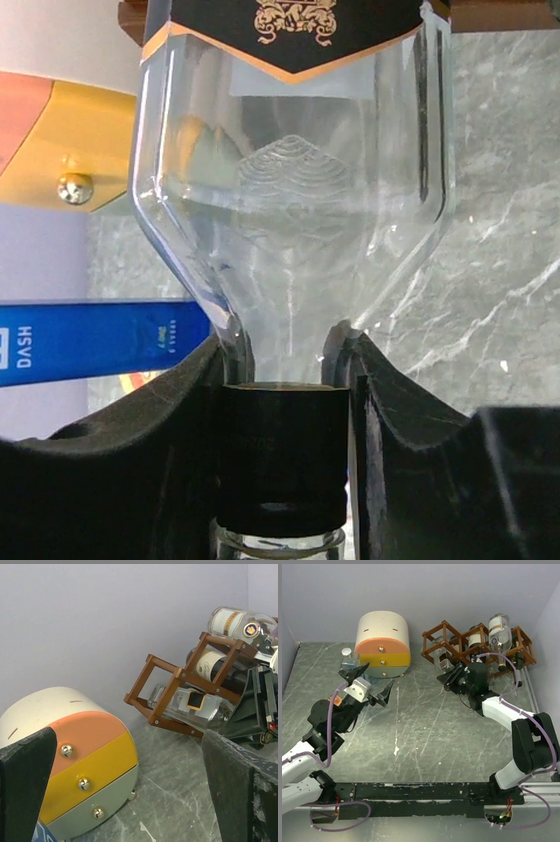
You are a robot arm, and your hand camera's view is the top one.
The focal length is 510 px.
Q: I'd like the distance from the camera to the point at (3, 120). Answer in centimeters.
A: 25.6 cm.
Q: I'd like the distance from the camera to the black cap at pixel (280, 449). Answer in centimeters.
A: 10.3 cm.
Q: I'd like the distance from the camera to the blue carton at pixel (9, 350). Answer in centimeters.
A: 37.3 cm.
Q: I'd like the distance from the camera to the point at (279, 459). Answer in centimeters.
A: 10.3 cm.
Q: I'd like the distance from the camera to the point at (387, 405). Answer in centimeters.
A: 8.5 cm.
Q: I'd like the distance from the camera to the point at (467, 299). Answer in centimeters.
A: 25.6 cm.
